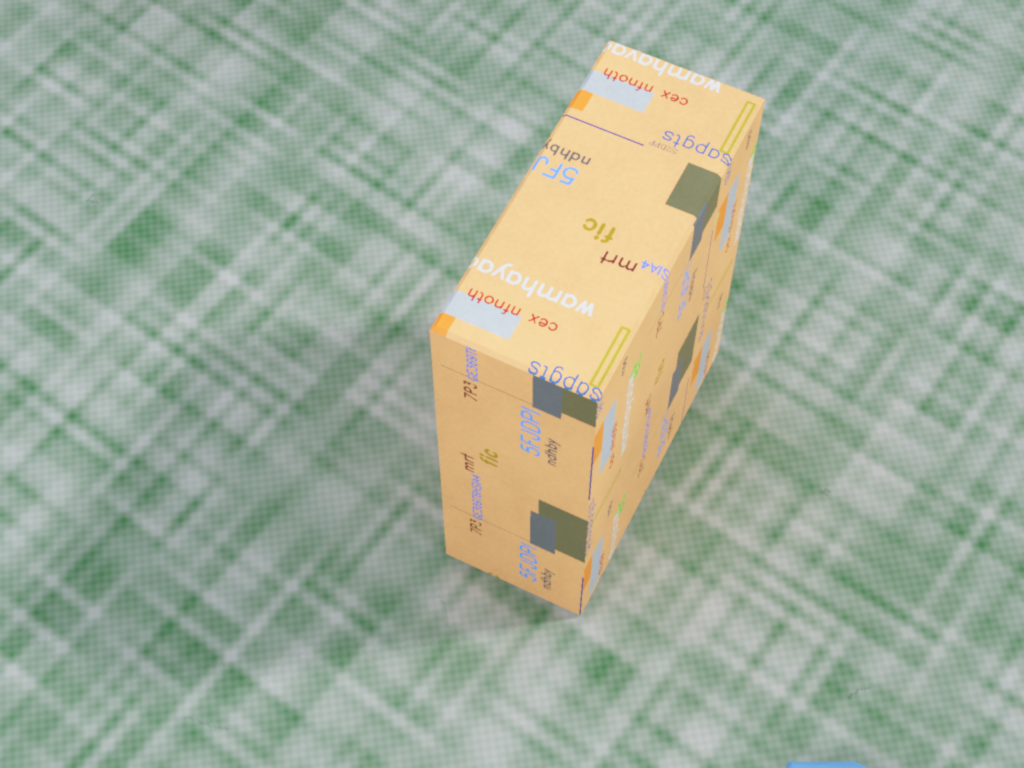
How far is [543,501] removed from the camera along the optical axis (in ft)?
1.097

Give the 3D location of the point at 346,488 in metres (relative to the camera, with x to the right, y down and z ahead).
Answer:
(-0.035, 0.022, 0.386)

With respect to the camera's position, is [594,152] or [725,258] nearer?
[594,152]

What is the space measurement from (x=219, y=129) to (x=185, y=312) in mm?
52

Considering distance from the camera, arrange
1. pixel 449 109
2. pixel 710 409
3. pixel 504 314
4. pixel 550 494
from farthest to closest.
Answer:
pixel 449 109
pixel 710 409
pixel 550 494
pixel 504 314

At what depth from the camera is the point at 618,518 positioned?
0.365m

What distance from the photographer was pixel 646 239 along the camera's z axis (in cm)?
31.0

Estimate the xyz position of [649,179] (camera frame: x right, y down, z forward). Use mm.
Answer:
(24, -36, 317)

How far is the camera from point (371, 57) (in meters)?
0.446

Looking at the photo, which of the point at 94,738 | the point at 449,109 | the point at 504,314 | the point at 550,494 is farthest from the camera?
the point at 449,109

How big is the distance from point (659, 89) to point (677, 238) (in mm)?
33

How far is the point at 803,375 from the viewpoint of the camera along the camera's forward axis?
400 mm

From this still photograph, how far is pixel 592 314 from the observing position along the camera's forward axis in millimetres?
302

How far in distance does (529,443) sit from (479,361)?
0.023 metres

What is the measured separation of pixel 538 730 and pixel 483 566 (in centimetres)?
3.6

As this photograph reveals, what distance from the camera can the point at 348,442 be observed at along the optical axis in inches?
15.40

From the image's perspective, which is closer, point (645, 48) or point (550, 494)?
point (550, 494)

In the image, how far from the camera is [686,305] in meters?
0.337

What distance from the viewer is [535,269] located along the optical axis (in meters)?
0.307

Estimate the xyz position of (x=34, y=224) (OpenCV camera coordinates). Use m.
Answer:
(-0.110, -0.037, 0.420)

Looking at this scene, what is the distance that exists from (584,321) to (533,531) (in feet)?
0.198

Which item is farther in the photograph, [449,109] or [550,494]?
[449,109]

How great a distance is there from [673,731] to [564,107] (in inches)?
6.21
